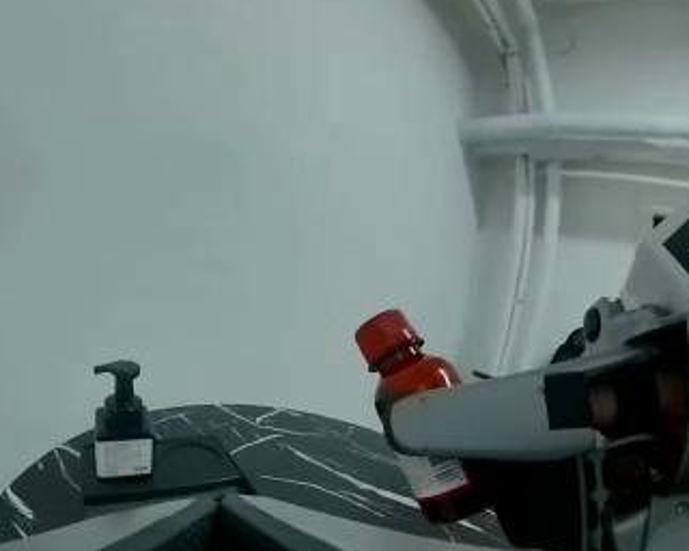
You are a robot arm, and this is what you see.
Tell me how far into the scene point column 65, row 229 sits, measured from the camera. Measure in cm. Measured from the camera, point column 65, row 229 is 47.9 centimetres away.
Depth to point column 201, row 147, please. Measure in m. The distance between the lens and point column 201, row 147 is 0.723 metres.
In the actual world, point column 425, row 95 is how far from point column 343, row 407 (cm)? Measured point to point, point column 425, row 95 and point column 343, row 407 are 157.6 centimetres apart.
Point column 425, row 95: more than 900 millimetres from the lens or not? Yes.
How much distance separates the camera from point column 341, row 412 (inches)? Looking through the camera, point column 341, row 412 is about 50.4 inches away.
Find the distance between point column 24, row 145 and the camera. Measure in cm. In camera coordinates, point column 24, row 145 has a depth of 40.6 centimetres.
